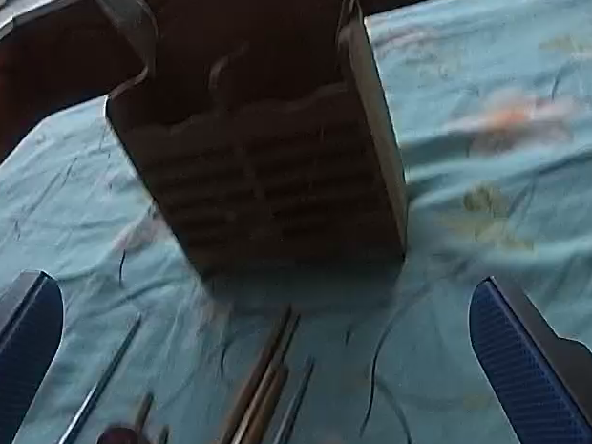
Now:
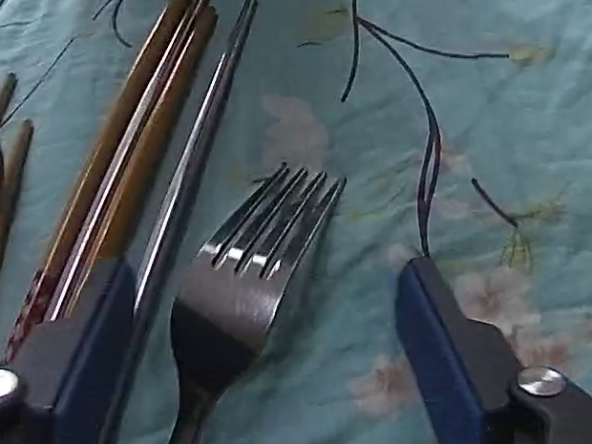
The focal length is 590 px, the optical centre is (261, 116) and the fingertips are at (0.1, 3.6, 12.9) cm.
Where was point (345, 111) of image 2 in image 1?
[362, 437]
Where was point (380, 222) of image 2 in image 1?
out of view
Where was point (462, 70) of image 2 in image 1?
[433, 414]
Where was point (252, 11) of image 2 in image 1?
[310, 369]
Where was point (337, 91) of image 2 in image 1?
[358, 425]
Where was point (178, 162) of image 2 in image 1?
out of view
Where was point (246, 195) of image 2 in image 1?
out of view
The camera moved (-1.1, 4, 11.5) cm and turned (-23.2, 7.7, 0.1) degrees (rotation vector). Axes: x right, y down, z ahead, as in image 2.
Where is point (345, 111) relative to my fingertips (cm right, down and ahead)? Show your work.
Match in image 1: (362, 437)
Lens distortion: too large to triangulate
Depth by eye: about 14.7 cm
Right of the camera = (x - centre x) * depth / focal length = (345 - 261) * 14.7 / 590 = 2.1 cm
Down from the camera = (y - centre y) * depth / focal length = (111 - 116) * 14.7 / 590 = -0.1 cm
Offset = (right, down, depth) - fingertips = (2.1, -0.1, 14.7) - (0.1, 3.6, 12.9) = (2.0, -3.7, 1.8) cm
If I closed now, would that point be between the fingertips? no
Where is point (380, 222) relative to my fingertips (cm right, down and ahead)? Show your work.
Match in image 1: out of view, so can't triangulate
Depth by eye: about 12.6 cm
Right of the camera = (x - centre x) * depth / focal length = (380 - 261) * 12.6 / 590 = 2.5 cm
Down from the camera = (y - centre y) * depth / focal length = (222 - 116) * 12.6 / 590 = 2.3 cm
Offset = (right, down, depth) - fingertips = (2.5, 2.3, 12.6) - (0.1, 3.6, 12.9) = (2.4, -1.3, -0.3) cm
If I closed now, would that point be between the fingertips? maybe
